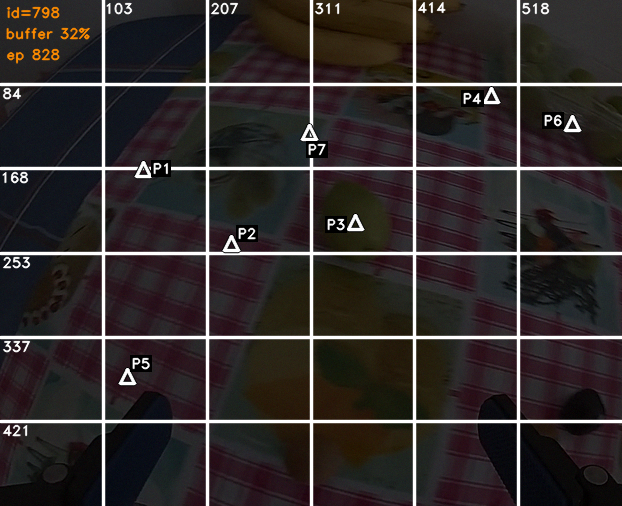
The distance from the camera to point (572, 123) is 0.254 meters.
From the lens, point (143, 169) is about 0.275 meters away.
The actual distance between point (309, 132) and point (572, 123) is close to 0.234 meters.
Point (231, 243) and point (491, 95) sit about 0.292 meters from each other.
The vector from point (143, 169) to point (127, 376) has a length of 0.166 meters.
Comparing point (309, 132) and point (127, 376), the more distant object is point (309, 132).
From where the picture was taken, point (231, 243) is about 0.233 meters away.
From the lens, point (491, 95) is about 0.320 meters away.
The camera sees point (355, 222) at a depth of 0.199 meters.
